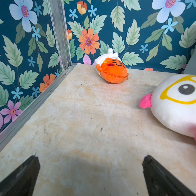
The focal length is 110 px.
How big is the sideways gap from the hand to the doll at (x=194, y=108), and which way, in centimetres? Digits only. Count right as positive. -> 14.7
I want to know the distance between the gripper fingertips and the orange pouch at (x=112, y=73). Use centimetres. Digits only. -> 24.8
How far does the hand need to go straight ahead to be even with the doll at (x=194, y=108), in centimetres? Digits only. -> 7.3
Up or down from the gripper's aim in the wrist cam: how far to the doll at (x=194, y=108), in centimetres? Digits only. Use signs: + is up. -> 0.4
